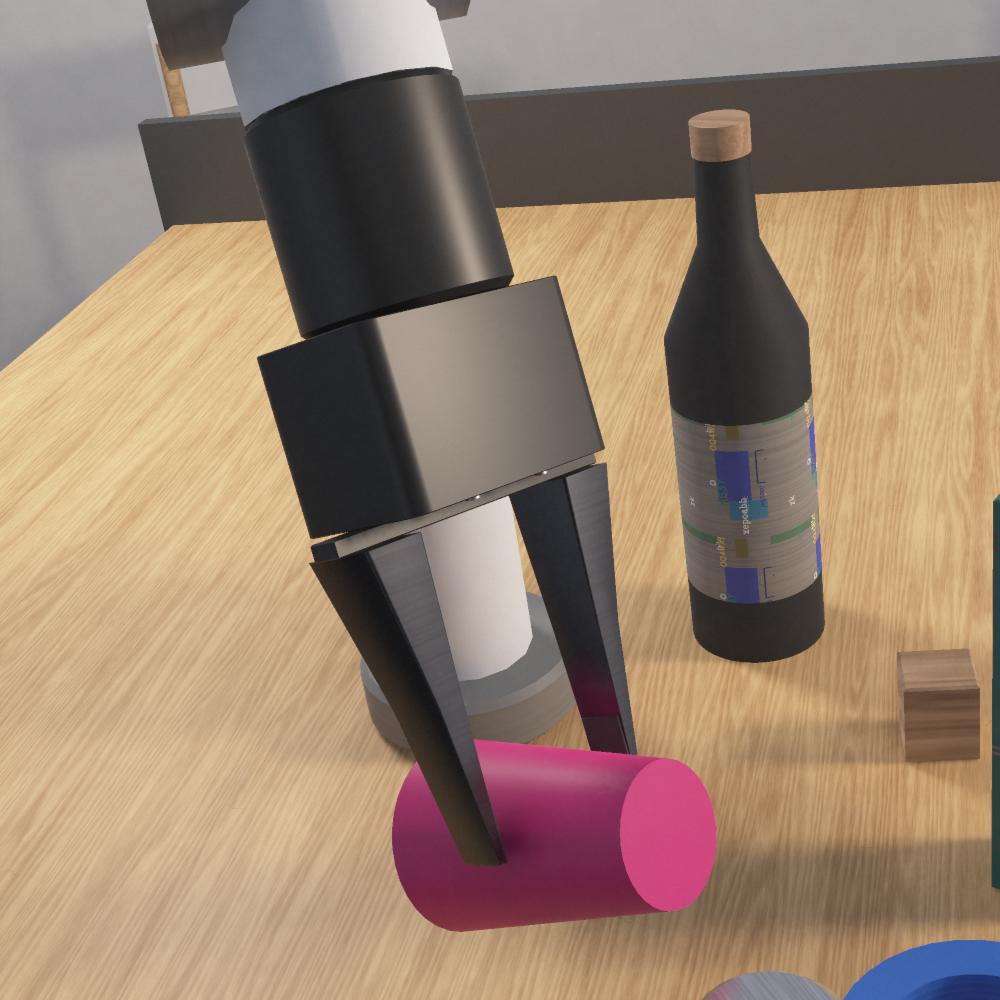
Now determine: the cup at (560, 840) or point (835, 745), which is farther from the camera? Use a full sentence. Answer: Of the cup at (560, 840) and point (835, 745), the one sitting further away is point (835, 745).
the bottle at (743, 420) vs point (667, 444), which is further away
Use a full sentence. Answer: Measured from the camera, the farther of the bottle at (743, 420) and point (667, 444) is point (667, 444).
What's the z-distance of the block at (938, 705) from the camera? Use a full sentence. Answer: The z-distance from the camera to the block at (938, 705) is 79.5 cm.
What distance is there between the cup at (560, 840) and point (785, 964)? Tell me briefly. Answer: Straight-line distance, the cup at (560, 840) to point (785, 964): 23.4 cm.
